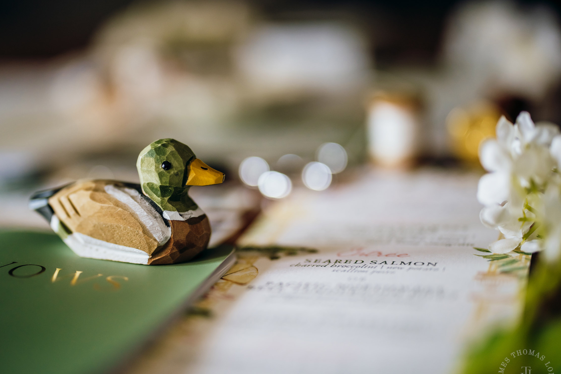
- The wooden duck figurine is how far from the camera? In millimeters, please. Answer in a sentence.
- The wooden duck figurine is at a depth of 226 mm.
